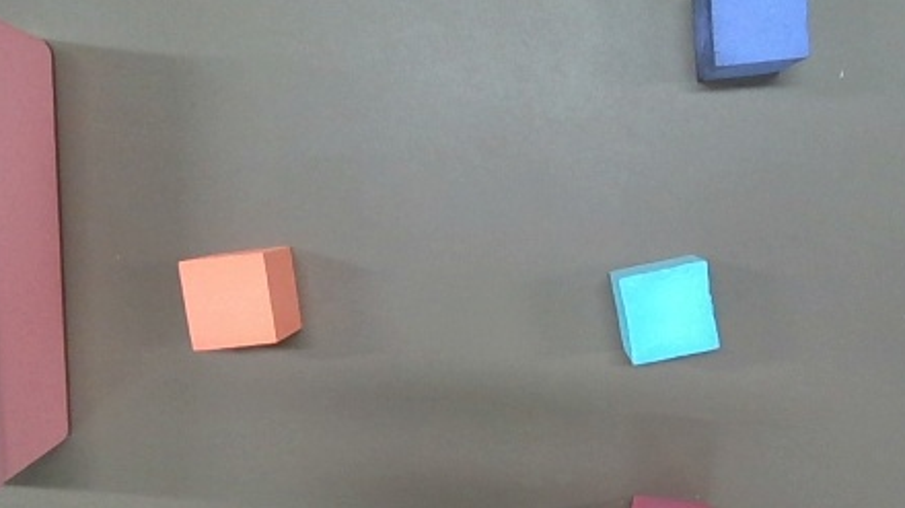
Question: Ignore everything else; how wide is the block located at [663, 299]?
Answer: roughly 2.4 inches

